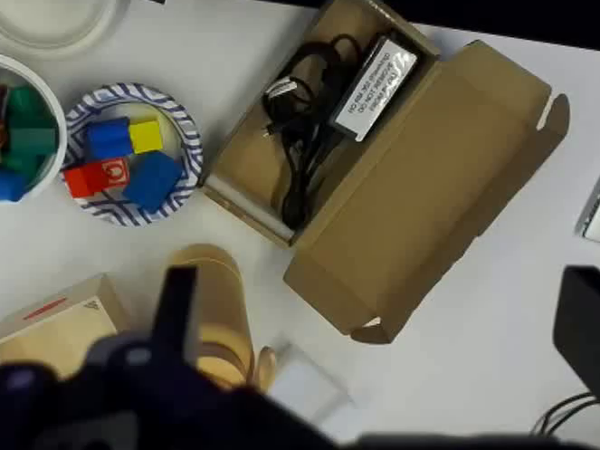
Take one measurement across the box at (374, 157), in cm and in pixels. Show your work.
True size ≈ 28.2 cm
Edge pixels: (293, 258), (462, 50)
Size in the image = √((462 − 293)² + (258 − 50)²) = 268 px
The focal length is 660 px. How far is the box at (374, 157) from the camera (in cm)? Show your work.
Depth = focal length × true size ÷ size in the image = 660 × 28.2 ÷ 268 = 69.4 cm
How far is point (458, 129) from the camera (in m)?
0.720
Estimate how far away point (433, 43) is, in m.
0.701
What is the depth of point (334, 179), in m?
0.707
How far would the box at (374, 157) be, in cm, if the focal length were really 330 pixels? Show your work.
Depth = focal length × true size ÷ size in the image = 330 × 28.2 ÷ 268 = 34.7 cm
